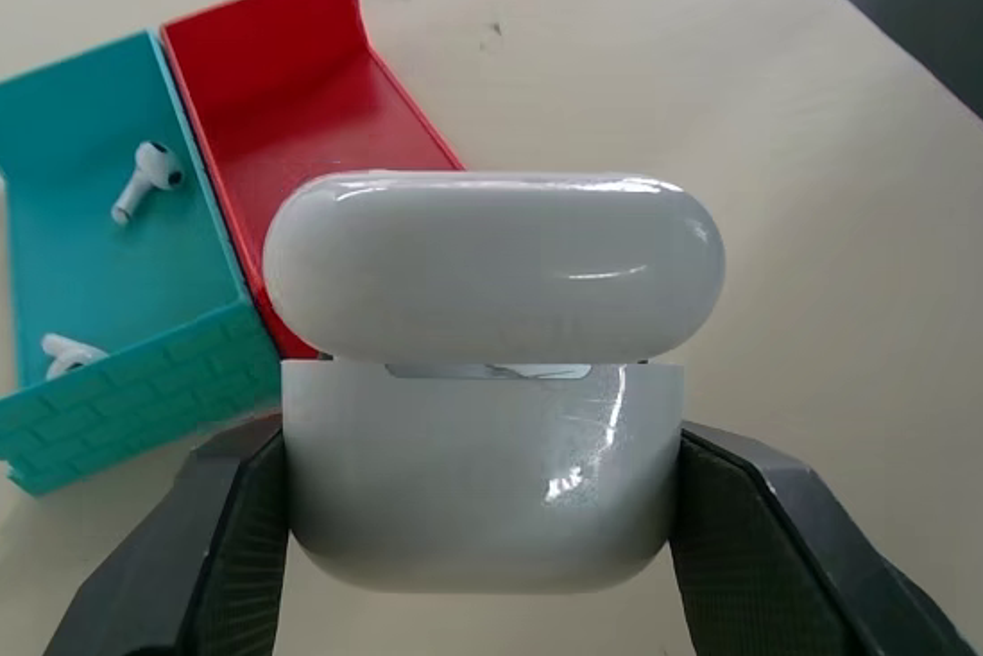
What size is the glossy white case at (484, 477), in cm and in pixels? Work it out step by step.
Physical size ≈ 4.8 cm
Endpoints: (291, 475), (674, 480)
Size in the image = √((674 − 291)² + (480 − 475)²) = 383 px
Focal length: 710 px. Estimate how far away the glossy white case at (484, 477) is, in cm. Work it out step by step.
Distance = focal length × physical size ÷ size in the image = 710 × 4.8 ÷ 383 = 8.9 cm
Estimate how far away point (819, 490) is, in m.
0.072
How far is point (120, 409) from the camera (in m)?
0.204
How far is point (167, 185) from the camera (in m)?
0.291
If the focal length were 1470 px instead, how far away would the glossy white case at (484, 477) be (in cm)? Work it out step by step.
Distance = focal length × physical size ÷ size in the image = 1470 × 4.8 ÷ 383 = 18.4 cm
